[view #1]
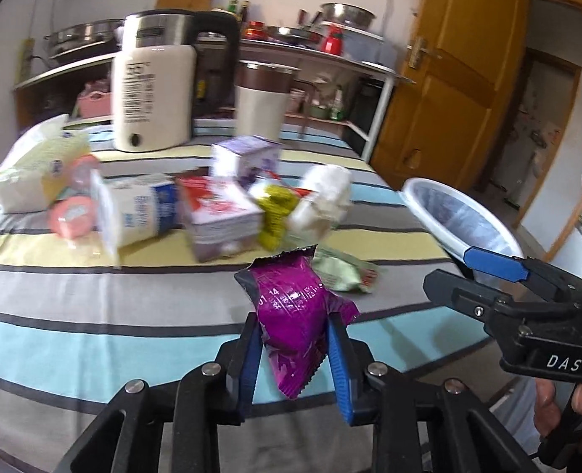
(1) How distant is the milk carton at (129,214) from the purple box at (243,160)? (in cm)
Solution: 12.0
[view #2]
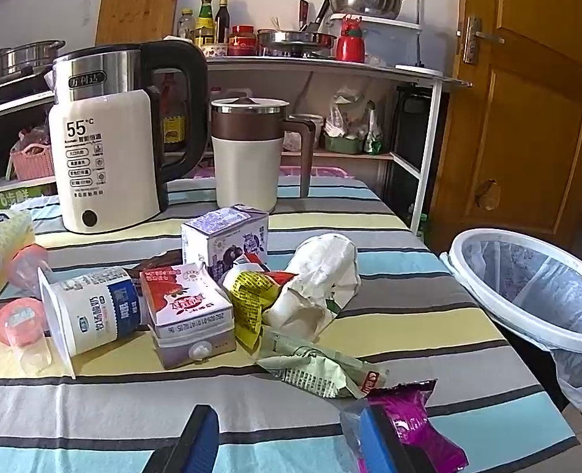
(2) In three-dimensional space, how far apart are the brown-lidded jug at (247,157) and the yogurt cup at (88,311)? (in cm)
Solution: 25.7
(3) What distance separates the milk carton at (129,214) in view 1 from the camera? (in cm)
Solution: 15.7
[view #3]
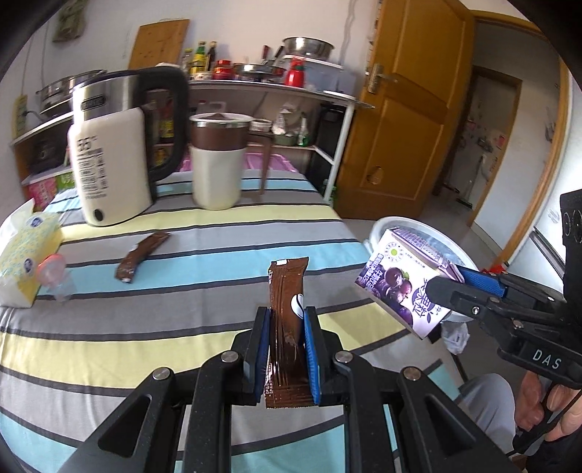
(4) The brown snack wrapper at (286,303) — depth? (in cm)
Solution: 12.1
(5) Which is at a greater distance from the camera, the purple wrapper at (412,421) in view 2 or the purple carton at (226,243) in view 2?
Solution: purple carton
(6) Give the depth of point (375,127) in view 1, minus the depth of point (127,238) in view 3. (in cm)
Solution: 78.6
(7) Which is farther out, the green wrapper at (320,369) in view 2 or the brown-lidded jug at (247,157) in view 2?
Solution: brown-lidded jug
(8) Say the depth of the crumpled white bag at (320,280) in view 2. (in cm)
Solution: 24.1
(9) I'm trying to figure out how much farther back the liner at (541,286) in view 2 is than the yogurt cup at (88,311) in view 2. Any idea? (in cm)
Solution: 24.5
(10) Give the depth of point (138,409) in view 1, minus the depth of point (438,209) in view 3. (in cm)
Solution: -211.1
